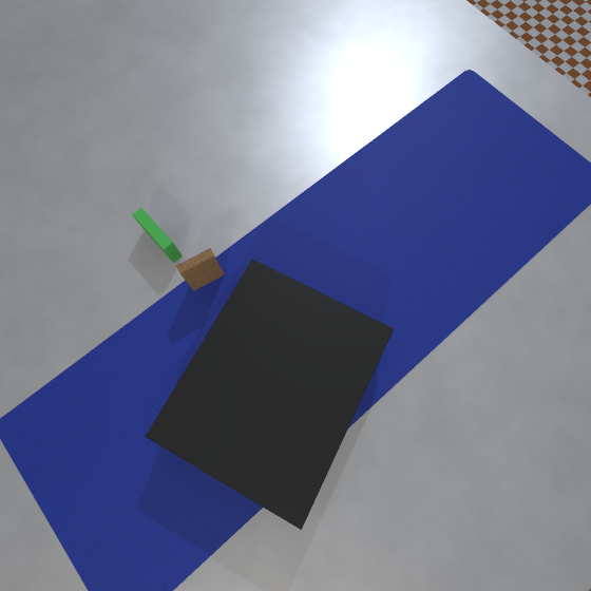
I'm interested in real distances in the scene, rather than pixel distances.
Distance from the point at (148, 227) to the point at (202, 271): 0.073 m
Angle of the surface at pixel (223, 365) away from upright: 90 degrees
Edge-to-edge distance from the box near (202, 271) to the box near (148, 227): 0.030 m
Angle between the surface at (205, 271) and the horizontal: 90 degrees
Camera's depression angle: 72 degrees
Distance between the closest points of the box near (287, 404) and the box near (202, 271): 0.032 m
